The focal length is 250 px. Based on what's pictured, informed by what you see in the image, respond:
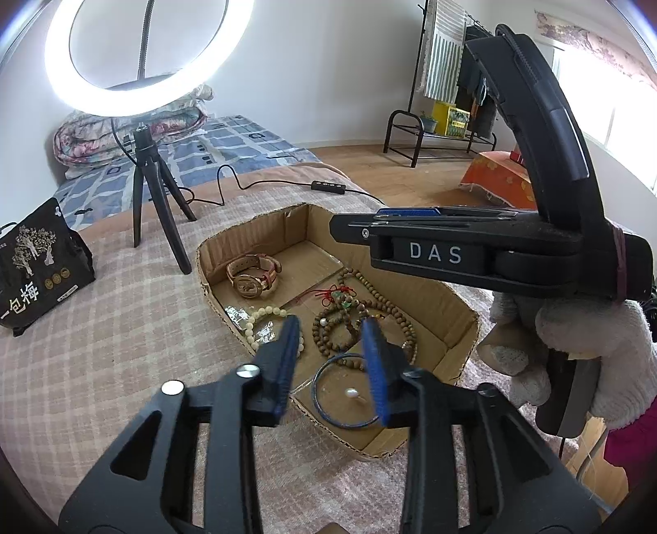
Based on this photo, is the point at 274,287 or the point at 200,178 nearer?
the point at 274,287

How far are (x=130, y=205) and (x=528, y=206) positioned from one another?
176.1 centimetres

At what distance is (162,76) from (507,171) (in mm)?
1612

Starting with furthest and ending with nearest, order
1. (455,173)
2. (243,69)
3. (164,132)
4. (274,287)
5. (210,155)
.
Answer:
(455,173) > (243,69) > (164,132) > (210,155) > (274,287)

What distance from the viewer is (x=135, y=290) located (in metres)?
0.262

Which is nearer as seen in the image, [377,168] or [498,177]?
[498,177]

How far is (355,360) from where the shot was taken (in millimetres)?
223

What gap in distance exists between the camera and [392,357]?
0.086 meters

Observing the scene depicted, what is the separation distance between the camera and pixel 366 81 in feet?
5.236

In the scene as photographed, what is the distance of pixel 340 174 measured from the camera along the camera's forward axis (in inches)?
24.32

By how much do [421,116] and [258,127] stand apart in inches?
52.35

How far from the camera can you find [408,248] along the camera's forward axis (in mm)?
88

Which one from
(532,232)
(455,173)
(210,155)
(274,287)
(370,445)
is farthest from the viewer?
(455,173)

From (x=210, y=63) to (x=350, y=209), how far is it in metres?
0.331

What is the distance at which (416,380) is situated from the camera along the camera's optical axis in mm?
71

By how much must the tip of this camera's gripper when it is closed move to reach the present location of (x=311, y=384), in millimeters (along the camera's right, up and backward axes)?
(-15, -76, -76)

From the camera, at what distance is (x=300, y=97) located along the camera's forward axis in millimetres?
1471

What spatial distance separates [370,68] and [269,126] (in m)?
0.924

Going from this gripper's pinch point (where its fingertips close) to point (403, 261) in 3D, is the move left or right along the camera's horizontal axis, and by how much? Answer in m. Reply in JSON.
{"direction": "right", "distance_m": 0.027}

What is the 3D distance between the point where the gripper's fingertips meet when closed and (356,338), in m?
0.127

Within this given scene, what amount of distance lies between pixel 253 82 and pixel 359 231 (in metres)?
1.611

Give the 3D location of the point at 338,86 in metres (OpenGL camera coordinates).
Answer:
(0.072, 1.259, -1.532)

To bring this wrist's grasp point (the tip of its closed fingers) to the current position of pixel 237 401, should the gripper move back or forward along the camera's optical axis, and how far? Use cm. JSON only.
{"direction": "back", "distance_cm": 7.0}

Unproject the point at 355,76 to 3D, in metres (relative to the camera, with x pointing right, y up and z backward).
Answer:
(0.196, 1.368, -1.528)

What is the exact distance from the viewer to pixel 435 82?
142.7 centimetres

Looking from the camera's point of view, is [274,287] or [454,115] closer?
[274,287]

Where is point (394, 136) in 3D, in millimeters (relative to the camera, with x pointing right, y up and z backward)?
(582, 1093, -2010)
